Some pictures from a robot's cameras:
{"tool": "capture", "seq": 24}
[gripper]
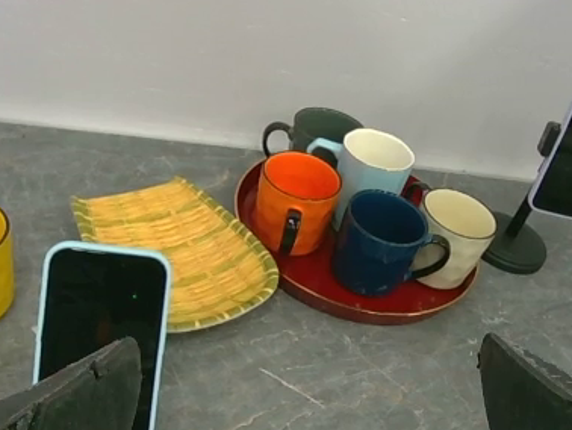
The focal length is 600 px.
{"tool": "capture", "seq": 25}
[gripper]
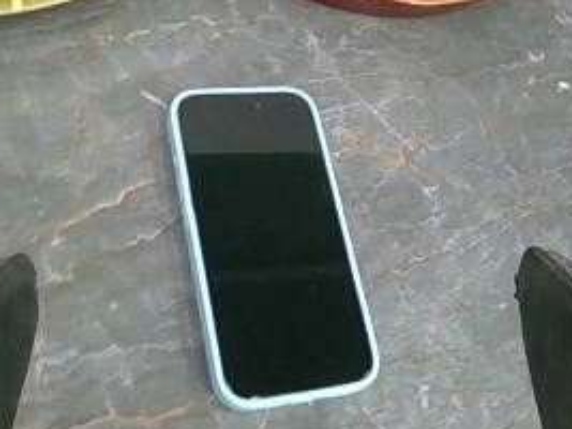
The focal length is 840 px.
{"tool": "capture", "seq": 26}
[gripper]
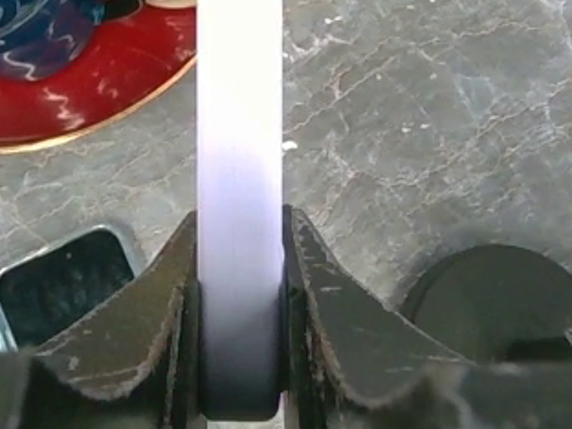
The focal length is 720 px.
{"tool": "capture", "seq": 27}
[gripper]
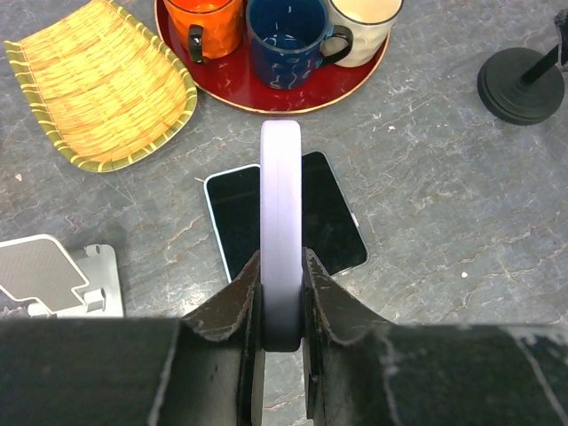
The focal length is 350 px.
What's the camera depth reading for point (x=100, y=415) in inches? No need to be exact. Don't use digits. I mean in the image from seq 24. five inches
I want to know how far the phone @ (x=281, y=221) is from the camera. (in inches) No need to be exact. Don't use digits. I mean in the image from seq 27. four inches
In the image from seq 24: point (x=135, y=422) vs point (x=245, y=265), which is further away point (x=245, y=265)
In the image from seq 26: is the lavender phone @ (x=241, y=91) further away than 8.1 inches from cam nope
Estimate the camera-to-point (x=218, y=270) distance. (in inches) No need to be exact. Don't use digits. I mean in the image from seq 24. twenty-four inches
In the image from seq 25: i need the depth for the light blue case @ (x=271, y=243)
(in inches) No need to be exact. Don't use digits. fifteen inches
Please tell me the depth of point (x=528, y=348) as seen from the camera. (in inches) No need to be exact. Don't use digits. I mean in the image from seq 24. twenty-five inches
